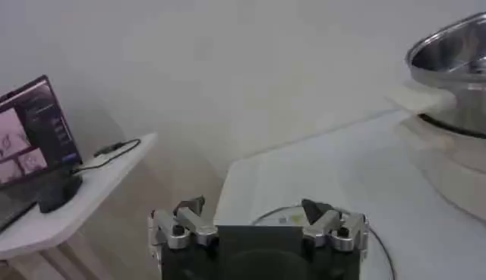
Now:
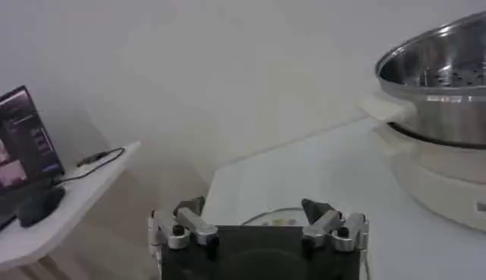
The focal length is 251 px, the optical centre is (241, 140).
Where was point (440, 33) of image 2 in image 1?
[483, 18]
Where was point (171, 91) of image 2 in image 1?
[187, 83]
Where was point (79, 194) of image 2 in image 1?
[96, 183]
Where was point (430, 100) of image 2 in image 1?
[471, 88]
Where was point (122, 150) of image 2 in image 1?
[138, 141]
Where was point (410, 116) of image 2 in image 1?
[447, 106]
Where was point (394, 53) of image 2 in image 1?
[428, 40]
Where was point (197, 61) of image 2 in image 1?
[214, 52]
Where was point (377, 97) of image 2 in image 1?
[408, 86]
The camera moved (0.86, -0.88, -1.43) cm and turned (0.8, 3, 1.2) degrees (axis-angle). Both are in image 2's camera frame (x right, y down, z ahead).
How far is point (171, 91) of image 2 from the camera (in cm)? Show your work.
Same point in image 1: (187, 83)
Lens distortion: small
With the camera's turn undone = (187, 83) rotated by (-0.8, -3, -1.2) degrees = (172, 87)
Shift in y = 87 − 91 = -4 px, too small to triangulate
Depth by eye ≈ 74.8 cm
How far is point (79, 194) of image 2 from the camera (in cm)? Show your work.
Same point in image 1: (96, 183)
Lens distortion: small
With the camera's turn undone = (96, 183) rotated by (-0.8, -3, -1.2) degrees = (79, 191)
Shift in y = 191 − 194 = -3 px, too small to triangulate
Depth by eye ≈ 52.0 cm
